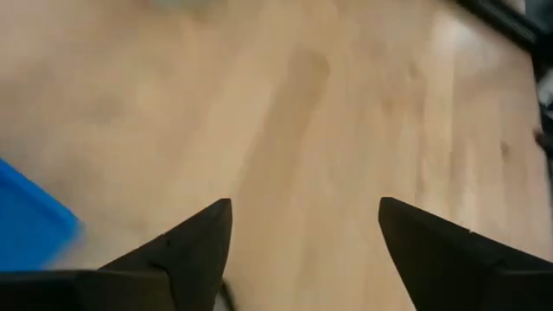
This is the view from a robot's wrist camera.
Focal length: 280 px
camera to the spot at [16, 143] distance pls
about 19.8 centimeters
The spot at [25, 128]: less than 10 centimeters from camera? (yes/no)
no
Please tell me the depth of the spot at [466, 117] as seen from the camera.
about 39.8 centimeters
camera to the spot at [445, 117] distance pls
about 38.1 centimeters
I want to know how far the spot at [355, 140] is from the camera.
about 31.1 centimeters
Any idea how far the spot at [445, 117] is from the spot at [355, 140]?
about 16.3 centimeters
